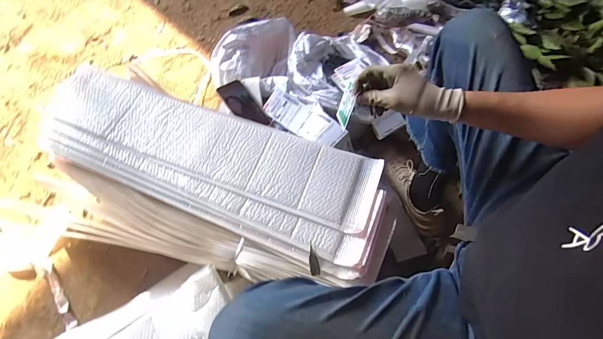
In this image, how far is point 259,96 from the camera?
862 mm

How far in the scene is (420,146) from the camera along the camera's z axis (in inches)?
29.85

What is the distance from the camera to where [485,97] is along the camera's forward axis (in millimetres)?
449

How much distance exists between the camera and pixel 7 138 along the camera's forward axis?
1.007m

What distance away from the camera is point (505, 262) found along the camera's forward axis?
16.98 inches

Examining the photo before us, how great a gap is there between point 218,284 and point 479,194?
495 mm

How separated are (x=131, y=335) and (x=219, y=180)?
351 mm

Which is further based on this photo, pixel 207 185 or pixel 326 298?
pixel 207 185

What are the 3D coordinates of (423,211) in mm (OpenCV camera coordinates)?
(299, 102, 800)

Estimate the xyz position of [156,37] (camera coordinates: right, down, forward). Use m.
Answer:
(-0.511, -0.465, 1.150)

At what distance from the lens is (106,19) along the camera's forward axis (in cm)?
118.4

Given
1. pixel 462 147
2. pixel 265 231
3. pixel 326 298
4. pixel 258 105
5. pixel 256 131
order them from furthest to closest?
pixel 258 105 > pixel 256 131 > pixel 265 231 > pixel 462 147 > pixel 326 298

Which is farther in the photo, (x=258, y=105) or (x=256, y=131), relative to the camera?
(x=258, y=105)

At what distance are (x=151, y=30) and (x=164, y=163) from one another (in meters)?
0.685

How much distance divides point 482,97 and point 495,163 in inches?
5.70

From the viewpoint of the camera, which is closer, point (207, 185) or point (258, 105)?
point (207, 185)

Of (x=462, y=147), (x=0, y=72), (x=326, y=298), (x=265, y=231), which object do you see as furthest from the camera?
(x=0, y=72)

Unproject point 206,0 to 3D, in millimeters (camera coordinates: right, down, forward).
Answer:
(-352, -629, 1210)

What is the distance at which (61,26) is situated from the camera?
45.54 inches

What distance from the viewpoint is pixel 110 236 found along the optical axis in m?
0.709

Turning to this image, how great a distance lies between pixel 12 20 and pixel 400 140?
1.429 metres

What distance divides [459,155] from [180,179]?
0.583 m

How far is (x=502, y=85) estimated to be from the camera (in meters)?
0.546
